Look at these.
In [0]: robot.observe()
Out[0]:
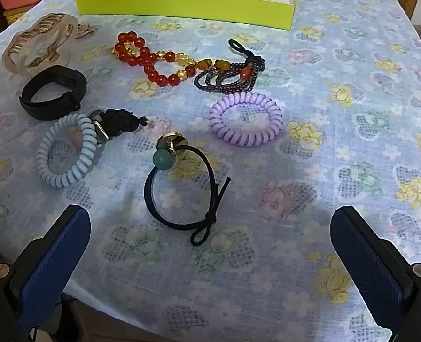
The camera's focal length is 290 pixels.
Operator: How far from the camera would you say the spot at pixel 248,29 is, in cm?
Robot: Roughly 28.4 cm.
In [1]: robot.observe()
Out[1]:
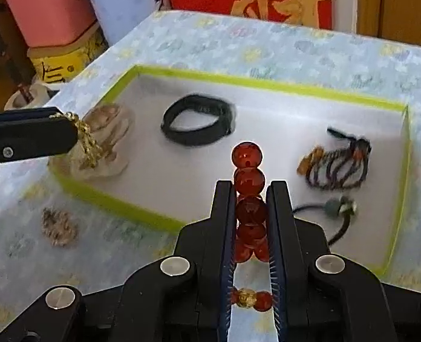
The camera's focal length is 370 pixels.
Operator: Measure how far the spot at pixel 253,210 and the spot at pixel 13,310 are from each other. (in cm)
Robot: approx 24.4 cm
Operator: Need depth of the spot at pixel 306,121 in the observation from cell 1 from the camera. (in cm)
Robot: It's 32.4 cm away.
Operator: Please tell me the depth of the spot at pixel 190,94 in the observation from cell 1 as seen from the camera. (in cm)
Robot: I'd estimate 35.3 cm.
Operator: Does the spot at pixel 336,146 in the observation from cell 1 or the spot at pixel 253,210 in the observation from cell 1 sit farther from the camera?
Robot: That's the spot at pixel 336,146 in the observation from cell 1.
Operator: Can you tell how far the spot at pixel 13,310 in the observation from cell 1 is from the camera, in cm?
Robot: Roughly 25.5 cm from the viewpoint.
